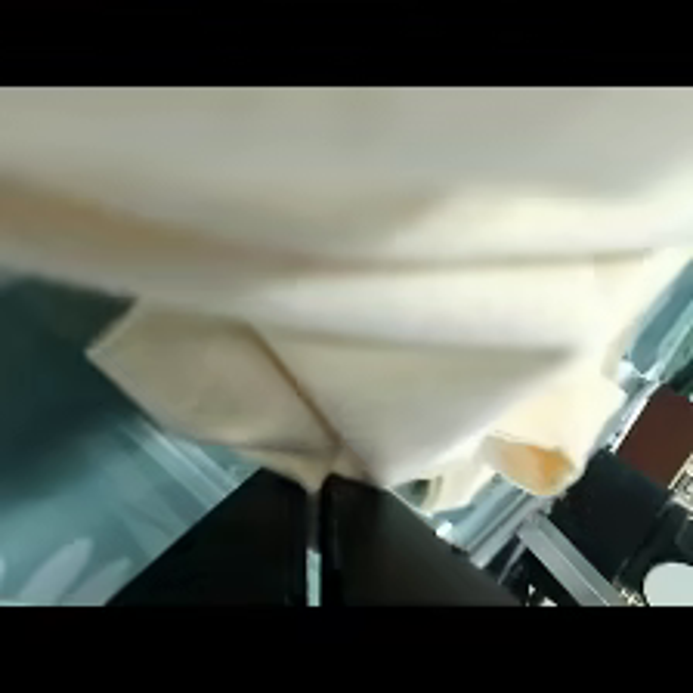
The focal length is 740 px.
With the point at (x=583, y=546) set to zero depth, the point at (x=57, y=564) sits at -437 mm.
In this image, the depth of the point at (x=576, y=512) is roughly 608 mm.
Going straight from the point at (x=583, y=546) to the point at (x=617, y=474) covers 74 mm.
